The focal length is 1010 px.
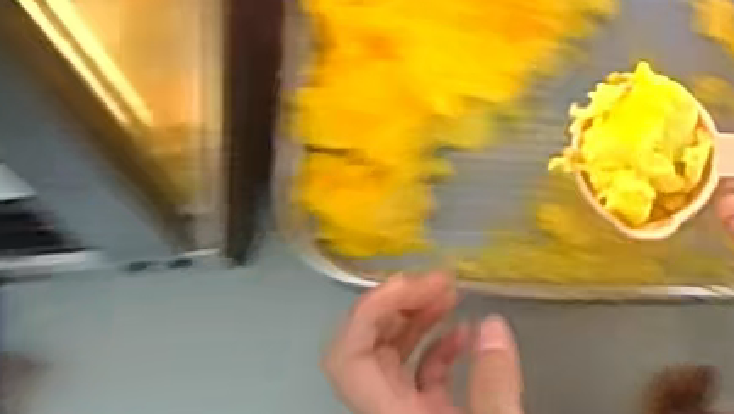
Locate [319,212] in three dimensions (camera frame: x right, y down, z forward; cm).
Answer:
(-2.3, 0.2, 52.2)

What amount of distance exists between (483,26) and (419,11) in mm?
35

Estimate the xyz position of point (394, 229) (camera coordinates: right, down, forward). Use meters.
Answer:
(0.015, 0.012, 0.535)

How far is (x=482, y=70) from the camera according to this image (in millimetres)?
531

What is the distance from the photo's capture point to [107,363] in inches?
25.45

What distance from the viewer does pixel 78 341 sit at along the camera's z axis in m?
0.633

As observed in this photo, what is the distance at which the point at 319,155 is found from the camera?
54.0cm

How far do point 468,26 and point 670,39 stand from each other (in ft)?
0.412

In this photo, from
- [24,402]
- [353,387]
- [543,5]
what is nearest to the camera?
[353,387]

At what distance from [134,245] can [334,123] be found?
135mm

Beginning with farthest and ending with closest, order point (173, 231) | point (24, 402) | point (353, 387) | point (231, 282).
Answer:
1. point (231, 282)
2. point (24, 402)
3. point (173, 231)
4. point (353, 387)

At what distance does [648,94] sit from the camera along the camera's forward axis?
352 mm

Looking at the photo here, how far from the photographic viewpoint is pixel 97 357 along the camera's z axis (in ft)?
2.107

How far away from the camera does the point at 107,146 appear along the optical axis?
385 mm

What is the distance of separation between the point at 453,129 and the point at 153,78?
0.521ft

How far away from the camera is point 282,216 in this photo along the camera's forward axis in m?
0.527

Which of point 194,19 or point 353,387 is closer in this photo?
point 353,387

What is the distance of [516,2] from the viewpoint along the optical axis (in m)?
0.526

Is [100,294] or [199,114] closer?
[199,114]

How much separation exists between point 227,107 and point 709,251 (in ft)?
0.913

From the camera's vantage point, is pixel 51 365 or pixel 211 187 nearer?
pixel 211 187

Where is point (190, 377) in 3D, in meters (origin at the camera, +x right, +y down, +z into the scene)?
(-0.108, 0.106, 0.679)

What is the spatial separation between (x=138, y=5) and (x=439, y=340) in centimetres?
19.5
